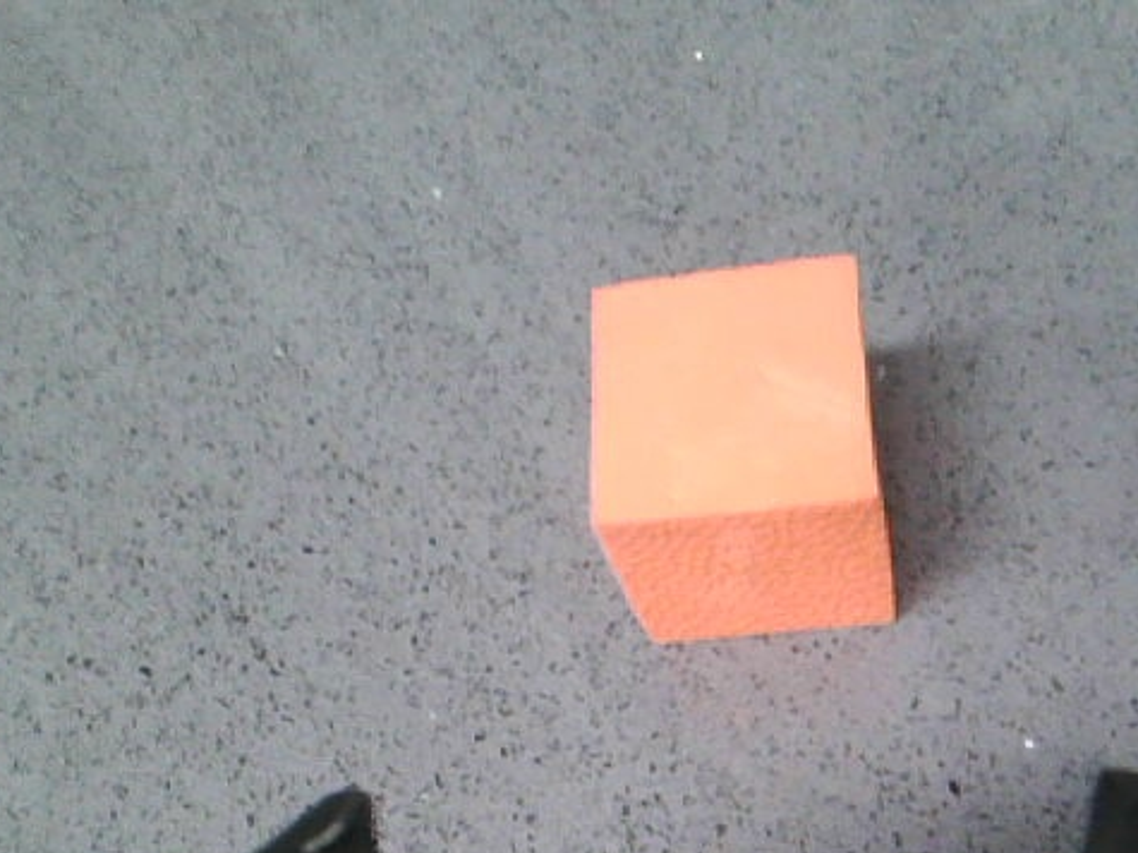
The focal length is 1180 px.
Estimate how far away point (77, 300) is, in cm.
37.9
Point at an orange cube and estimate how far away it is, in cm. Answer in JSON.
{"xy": [739, 504], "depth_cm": 23.2}
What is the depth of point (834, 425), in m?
0.24
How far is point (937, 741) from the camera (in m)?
0.27
